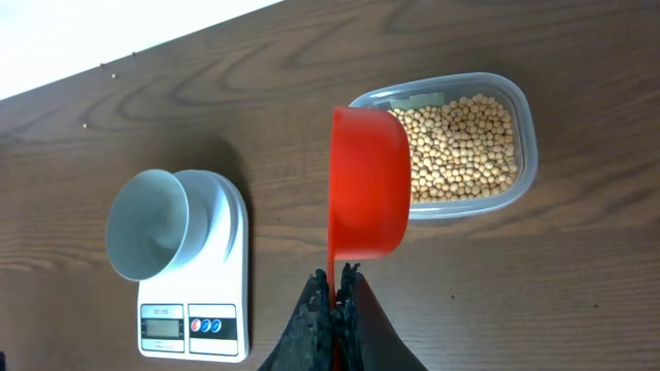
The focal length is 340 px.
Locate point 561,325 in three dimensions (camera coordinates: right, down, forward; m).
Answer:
(0.197, 0.119, 0.279)

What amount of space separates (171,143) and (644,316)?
55.0cm

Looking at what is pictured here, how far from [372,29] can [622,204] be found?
0.314 metres

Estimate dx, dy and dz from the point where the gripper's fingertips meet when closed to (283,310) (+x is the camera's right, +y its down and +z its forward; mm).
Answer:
(-48, 105, 273)

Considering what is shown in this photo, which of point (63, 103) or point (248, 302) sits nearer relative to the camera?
point (248, 302)

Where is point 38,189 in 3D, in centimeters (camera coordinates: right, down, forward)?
(-50.0, 1.0, 57.5)

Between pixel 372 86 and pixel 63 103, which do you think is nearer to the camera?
pixel 372 86

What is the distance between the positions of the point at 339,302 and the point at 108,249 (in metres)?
0.378

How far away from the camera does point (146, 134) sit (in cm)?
50.8

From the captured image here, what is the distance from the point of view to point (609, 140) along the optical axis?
0.300m

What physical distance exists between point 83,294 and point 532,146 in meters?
0.590

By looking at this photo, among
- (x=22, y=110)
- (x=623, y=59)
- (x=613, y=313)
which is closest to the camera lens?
(x=613, y=313)

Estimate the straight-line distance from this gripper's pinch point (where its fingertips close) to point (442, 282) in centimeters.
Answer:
25.6

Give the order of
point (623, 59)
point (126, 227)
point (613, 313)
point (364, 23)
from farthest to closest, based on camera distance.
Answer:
1. point (364, 23)
2. point (126, 227)
3. point (623, 59)
4. point (613, 313)

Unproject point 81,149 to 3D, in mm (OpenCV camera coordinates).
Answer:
(-411, -57, 557)

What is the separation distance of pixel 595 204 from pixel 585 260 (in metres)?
0.050

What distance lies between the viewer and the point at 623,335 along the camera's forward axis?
0.866 ft

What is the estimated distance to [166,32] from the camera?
52.3cm

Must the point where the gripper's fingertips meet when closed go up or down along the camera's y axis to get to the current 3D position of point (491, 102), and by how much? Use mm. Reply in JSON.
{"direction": "up", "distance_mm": 105}

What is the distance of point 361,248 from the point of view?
0.309 feet

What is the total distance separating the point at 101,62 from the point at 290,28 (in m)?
0.370

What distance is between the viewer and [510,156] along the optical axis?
274 mm

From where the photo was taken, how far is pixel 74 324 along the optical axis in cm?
47.4

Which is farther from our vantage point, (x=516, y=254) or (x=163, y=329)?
(x=163, y=329)

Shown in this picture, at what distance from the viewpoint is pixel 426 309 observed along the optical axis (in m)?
0.318

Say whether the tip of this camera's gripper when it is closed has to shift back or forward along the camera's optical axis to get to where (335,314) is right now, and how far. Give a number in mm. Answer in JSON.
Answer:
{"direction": "back", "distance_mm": 18}

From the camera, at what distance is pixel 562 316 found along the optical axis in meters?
0.280
